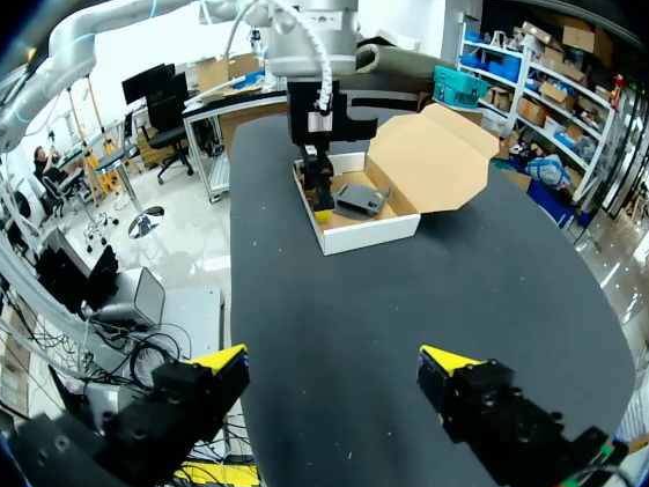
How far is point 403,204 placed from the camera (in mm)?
365

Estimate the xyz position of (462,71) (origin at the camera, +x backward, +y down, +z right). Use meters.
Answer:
(-2.378, -2.488, 1.910)

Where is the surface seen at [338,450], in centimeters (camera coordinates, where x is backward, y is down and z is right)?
(-16.5, 19.2, 1.2)

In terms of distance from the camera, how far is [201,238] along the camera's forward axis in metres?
1.463

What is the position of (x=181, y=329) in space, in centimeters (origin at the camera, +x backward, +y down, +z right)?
(-90.0, 37.2, -64.5)

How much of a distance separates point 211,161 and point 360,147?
206.4 centimetres

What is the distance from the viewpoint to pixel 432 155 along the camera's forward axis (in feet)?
1.144

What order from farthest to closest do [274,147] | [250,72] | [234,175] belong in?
1. [250,72]
2. [274,147]
3. [234,175]

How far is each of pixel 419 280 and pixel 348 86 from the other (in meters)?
2.074

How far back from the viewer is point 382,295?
0.284 m

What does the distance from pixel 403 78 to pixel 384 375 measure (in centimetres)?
222.9

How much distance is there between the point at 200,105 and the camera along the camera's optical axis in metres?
1.160

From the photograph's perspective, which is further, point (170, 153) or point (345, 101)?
point (170, 153)

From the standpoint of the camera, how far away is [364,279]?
30.2 cm

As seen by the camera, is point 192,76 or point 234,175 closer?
point 234,175

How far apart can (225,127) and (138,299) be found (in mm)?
1253

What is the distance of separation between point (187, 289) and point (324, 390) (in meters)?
1.073

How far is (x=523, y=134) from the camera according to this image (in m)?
1.853

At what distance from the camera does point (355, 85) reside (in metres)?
1.788

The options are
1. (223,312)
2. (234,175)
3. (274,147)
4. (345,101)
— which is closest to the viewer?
(345,101)

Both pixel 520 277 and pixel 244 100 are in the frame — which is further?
pixel 244 100

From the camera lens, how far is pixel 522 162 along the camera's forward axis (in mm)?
1771

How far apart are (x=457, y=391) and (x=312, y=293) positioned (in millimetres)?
234
